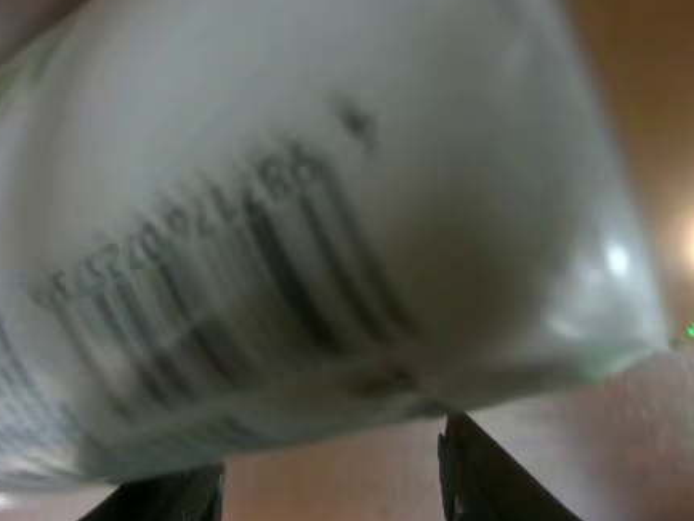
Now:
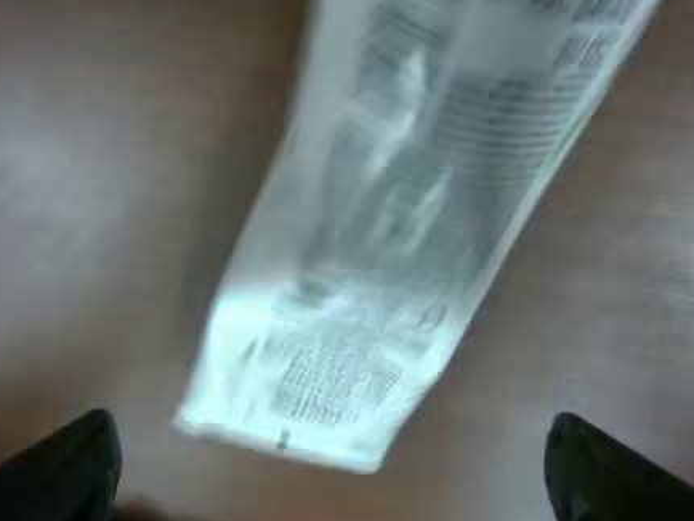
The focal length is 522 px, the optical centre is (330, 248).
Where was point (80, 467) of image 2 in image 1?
on the gripper
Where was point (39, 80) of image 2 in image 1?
out of view
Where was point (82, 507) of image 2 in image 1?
on the gripper
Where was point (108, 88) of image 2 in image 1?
out of view
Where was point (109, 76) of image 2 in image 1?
out of view
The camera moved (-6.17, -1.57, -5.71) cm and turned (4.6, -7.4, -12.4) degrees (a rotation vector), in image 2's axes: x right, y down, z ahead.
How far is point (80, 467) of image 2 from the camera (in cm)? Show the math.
Match in image 1: it moves with the camera, so can't triangulate
Depth ≈ 8.0 cm
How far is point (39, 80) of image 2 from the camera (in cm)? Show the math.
Match in image 1: out of view, so can't triangulate
Depth ≈ 14.1 cm
